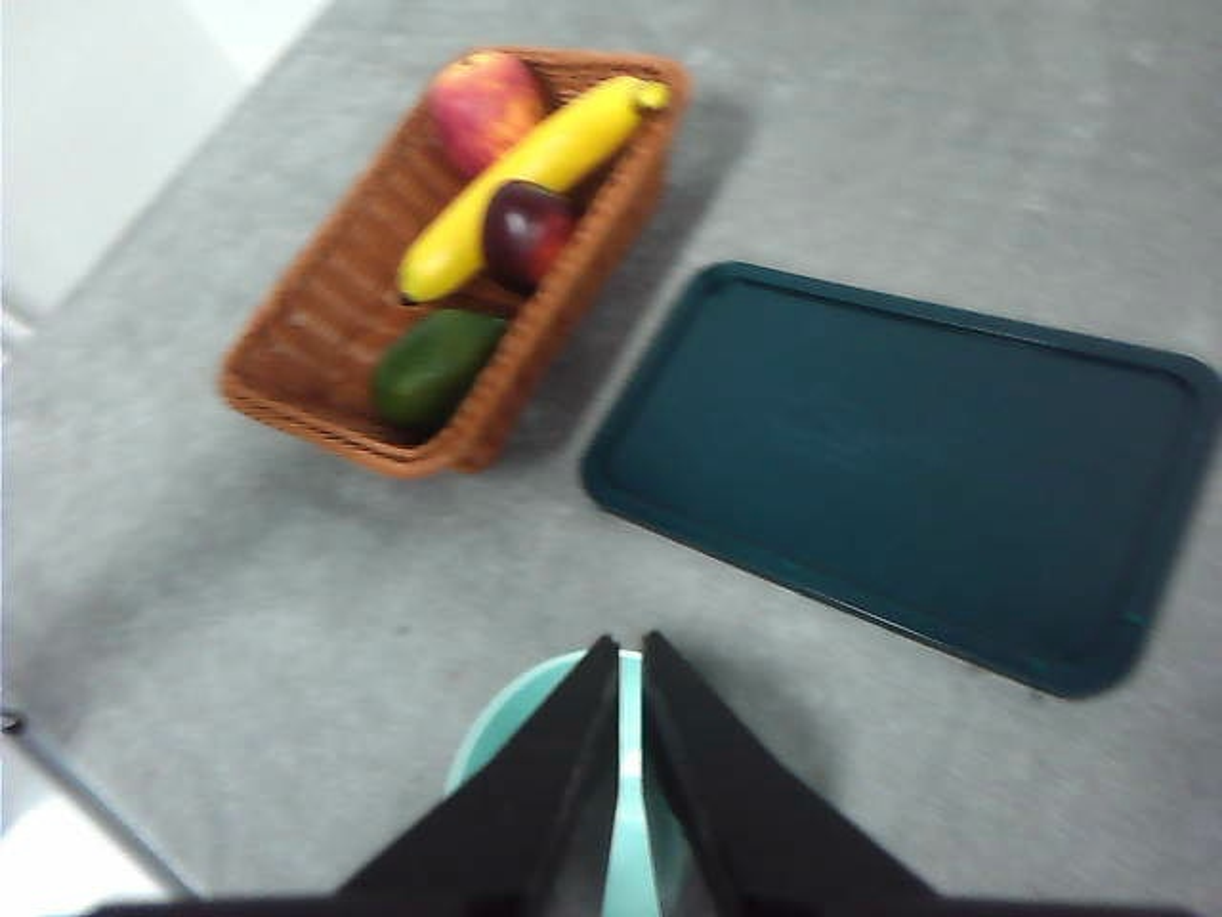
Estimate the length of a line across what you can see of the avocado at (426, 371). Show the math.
Actual size ~ 7.7 cm
Opposite edges: (388, 427), (467, 312)
Size in the image = sqrt((467 - 388)**2 + (427 - 312)**2) = 140 px
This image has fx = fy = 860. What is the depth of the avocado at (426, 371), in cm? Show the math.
Depth = focal length * actual size / size in the image = 860 * 7.7 / 140 = 47.3 cm
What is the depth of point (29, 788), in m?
0.487
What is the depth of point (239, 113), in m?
0.778
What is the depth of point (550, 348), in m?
0.487
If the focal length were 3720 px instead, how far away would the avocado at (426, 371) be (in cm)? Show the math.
Depth = focal length * actual size / size in the image = 3720 * 7.7 / 140 = 204.6 cm
